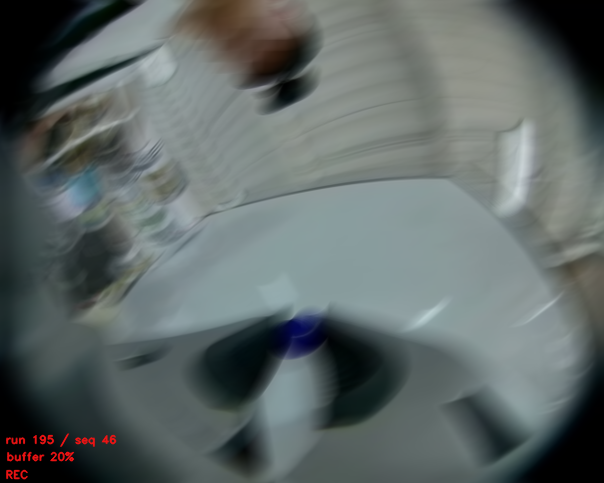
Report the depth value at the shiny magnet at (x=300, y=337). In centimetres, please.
Roughly 8.8 centimetres
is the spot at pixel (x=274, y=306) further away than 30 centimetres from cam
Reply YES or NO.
NO
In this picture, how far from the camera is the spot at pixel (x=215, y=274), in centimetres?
Roughly 25.0 centimetres
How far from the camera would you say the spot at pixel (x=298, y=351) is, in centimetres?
Roughly 8.6 centimetres
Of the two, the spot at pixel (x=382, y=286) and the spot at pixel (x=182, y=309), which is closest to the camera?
The spot at pixel (x=382, y=286)
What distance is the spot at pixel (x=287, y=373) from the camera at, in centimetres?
Roughly 9.8 centimetres
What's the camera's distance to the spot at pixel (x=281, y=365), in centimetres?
Roughly 10.5 centimetres
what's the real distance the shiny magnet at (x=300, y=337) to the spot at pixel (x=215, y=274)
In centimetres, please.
Roughly 23.4 centimetres
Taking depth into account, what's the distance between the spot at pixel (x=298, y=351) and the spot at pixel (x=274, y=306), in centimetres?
Roughly 8.2 centimetres
